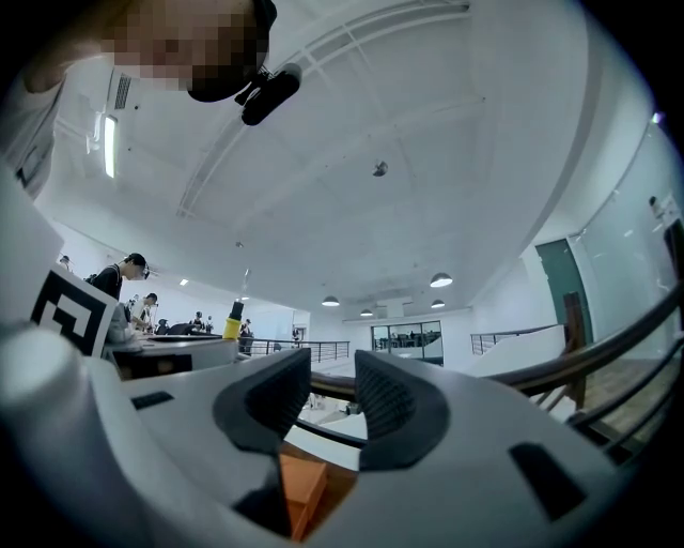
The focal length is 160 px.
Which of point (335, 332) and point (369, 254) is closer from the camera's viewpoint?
point (369, 254)

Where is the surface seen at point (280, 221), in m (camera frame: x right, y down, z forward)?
(-1.105, -1.071, 3.110)

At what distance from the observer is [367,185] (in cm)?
239.4

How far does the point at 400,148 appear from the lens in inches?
71.27

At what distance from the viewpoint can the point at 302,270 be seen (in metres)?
4.595

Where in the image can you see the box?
(299, 488)

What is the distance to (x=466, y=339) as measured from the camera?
4595mm

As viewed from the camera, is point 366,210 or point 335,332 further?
point 335,332

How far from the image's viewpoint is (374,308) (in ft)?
20.233

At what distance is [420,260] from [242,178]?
14.273ft

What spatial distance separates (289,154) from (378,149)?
4.200 feet

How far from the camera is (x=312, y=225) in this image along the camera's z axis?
126.17 inches

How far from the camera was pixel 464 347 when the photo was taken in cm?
457.6

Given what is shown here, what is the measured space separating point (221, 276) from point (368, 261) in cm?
355.6

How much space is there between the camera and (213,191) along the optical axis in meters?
2.343

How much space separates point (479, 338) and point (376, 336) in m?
3.759

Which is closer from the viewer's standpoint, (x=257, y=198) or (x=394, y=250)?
(x=257, y=198)

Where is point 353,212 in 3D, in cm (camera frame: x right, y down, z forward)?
(34.9, -114.2, 288.9)
